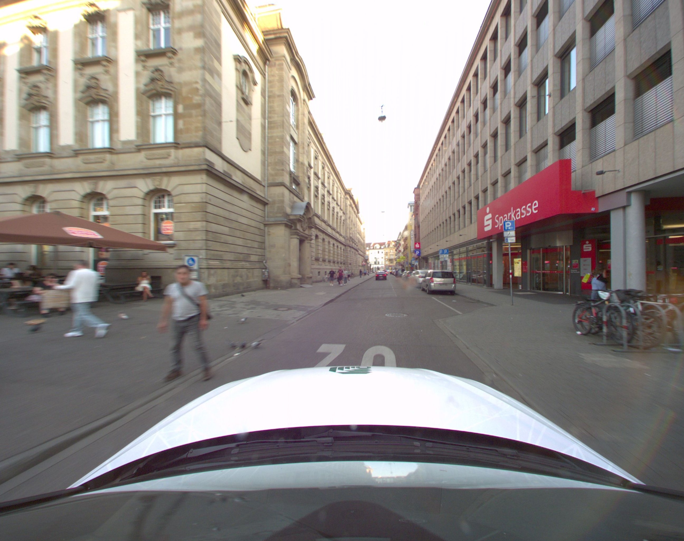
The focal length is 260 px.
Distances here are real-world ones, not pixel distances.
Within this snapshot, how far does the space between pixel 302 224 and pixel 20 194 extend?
16285 millimetres

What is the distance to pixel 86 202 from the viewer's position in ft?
45.8

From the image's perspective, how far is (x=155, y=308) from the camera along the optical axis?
9604 mm

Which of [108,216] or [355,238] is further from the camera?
[355,238]

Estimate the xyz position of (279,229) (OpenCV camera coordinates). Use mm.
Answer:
(-4953, -2821, 18739)

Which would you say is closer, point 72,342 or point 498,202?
point 72,342

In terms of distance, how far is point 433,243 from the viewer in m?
39.0

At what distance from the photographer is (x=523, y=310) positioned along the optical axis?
878 cm

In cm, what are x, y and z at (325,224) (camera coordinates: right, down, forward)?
(-288, -580, 3410)

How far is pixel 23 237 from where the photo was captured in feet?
24.6

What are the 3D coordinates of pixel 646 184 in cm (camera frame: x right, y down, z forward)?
(892, -247, 762)

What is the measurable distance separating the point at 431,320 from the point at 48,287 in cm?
1193

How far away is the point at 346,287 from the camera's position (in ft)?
74.5

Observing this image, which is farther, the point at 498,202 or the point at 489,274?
the point at 489,274

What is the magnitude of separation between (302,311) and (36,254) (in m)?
17.0

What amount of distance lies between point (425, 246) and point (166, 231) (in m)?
41.2

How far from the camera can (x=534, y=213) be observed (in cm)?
1104

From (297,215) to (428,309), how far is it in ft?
42.6

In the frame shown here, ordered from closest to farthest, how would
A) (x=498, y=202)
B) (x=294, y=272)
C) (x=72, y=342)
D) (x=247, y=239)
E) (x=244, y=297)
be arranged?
(x=72, y=342) → (x=244, y=297) → (x=498, y=202) → (x=247, y=239) → (x=294, y=272)

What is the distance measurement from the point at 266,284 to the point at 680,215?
20880mm

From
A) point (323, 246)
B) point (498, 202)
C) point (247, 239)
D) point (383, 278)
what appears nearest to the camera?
point (498, 202)

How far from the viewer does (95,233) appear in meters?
9.46

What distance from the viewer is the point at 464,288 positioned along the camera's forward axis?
1942cm
